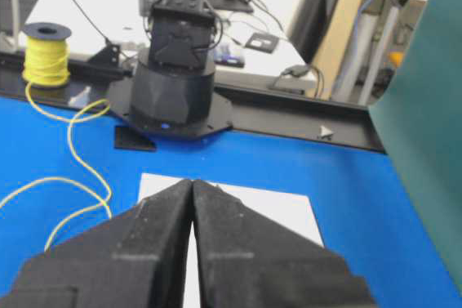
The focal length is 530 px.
* **the yellow solder spool size along longest axis (centimeters):** 11.2
* **width of the yellow solder spool (centimeters):** 6.9
* **the yellow solder spool depth estimate (centimeters):** 84.8
